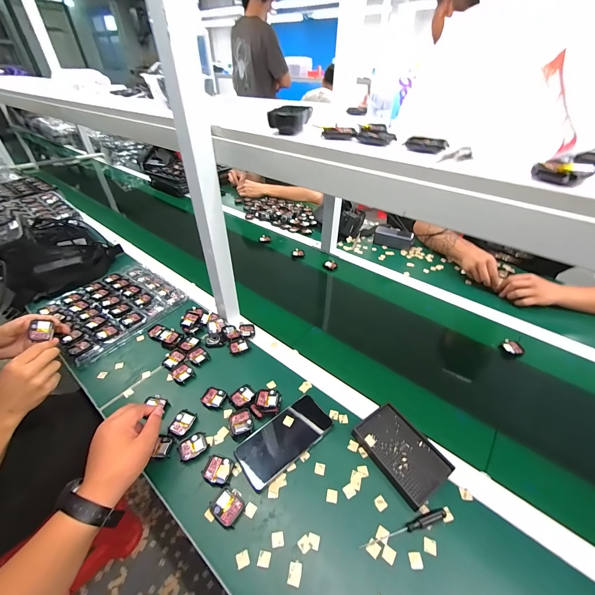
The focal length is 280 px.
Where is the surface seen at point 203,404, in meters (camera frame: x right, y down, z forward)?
(-0.179, 0.203, 0.525)

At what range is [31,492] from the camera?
56.2cm

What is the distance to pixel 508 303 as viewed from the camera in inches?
30.75

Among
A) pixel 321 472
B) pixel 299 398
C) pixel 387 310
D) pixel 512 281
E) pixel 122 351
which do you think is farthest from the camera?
pixel 387 310

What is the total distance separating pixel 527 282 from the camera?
0.741 m

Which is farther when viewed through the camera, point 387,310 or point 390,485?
point 387,310

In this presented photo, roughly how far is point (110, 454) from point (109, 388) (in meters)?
0.219

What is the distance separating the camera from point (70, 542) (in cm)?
33.1

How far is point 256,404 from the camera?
0.507 m

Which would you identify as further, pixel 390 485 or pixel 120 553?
pixel 120 553

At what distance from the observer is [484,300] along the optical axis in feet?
2.566

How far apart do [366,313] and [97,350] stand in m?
1.055

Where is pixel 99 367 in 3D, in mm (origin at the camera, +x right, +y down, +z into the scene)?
(-421, 149, 591)

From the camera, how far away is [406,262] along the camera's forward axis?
92.0 cm

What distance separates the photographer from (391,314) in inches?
50.68

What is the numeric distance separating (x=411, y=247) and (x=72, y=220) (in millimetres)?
1139

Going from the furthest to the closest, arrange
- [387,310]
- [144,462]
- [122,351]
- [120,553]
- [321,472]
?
1. [387,310]
2. [120,553]
3. [122,351]
4. [321,472]
5. [144,462]

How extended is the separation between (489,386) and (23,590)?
1192 mm

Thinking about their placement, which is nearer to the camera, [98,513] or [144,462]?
[98,513]

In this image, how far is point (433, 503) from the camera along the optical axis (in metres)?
0.408

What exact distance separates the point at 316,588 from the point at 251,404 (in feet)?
0.845

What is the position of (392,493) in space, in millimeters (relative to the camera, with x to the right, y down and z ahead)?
(143, 296, 419)

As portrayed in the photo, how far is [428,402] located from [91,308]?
2.647 ft
